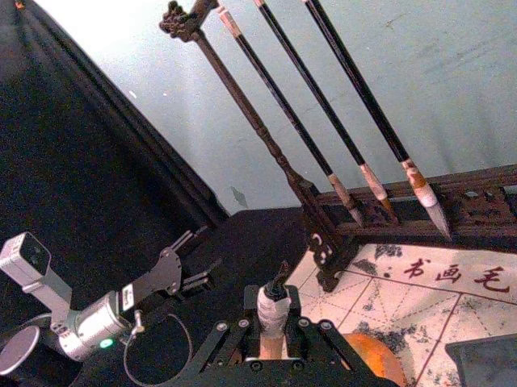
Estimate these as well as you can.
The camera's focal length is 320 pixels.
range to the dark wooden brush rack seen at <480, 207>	23.8 centimeters
